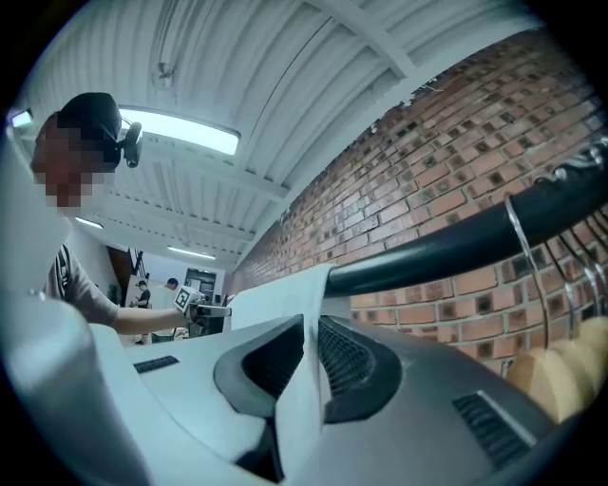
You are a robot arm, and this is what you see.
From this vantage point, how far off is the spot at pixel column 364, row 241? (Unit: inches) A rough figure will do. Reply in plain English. The spot at pixel column 364, row 241 sits 23 in from the camera.
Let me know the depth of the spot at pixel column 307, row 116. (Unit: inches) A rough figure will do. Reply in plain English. The camera is separated from the spot at pixel column 307, row 116 by 39 in.
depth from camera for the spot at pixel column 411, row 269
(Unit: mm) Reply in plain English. From where the picture was taken, the spot at pixel column 411, row 269 is about 63 mm away.
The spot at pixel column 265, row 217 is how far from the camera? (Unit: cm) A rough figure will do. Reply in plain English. In this image, the depth of the spot at pixel column 265, row 217 is roughly 239 cm.
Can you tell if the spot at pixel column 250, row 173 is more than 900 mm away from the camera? Yes
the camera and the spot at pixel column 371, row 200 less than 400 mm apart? No
